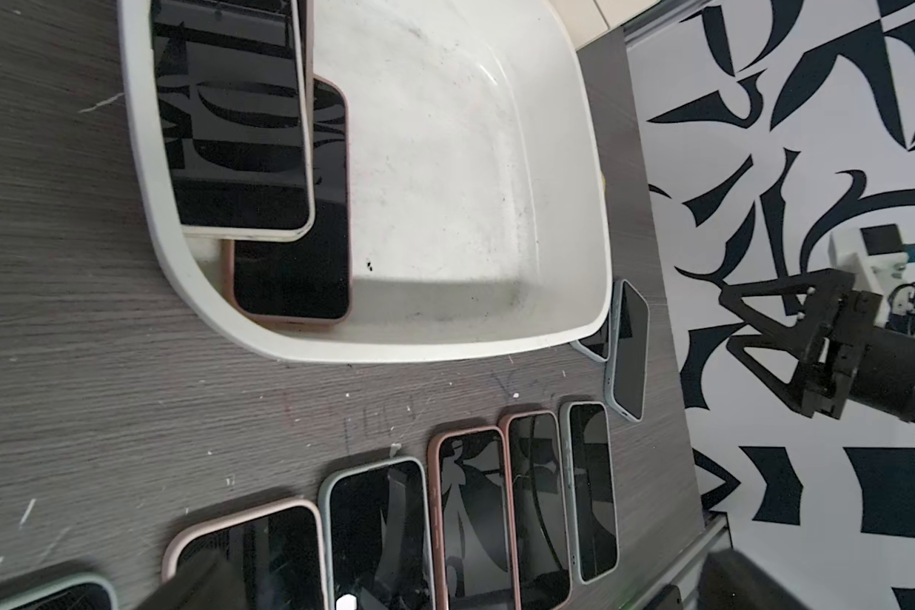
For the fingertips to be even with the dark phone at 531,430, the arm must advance 10.6 in.
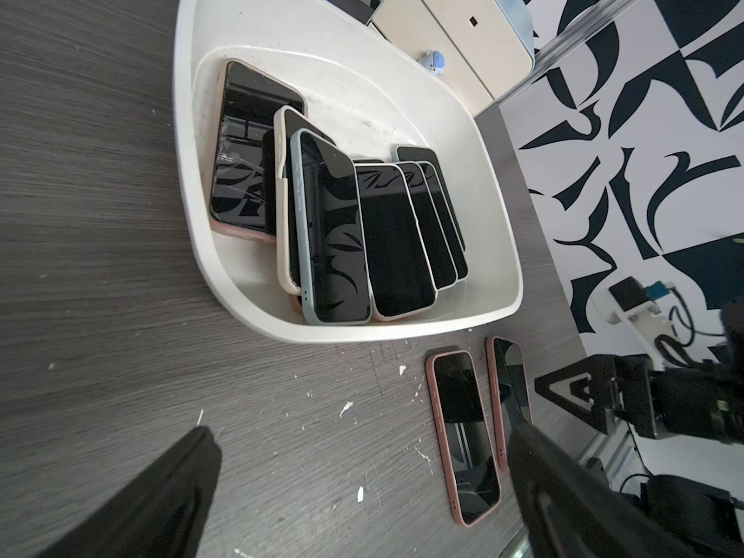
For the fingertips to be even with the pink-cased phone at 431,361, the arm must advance 7.4 in.
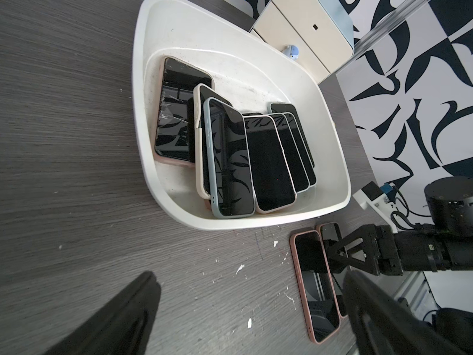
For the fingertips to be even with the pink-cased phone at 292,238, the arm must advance 7.3 in.
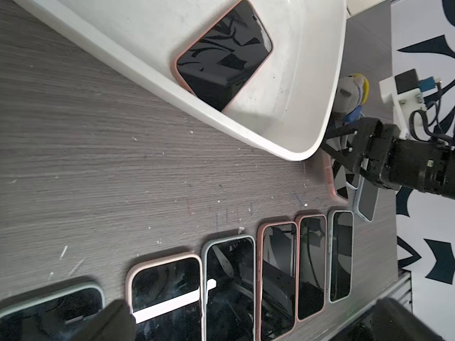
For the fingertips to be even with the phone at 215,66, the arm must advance 9.9 in.
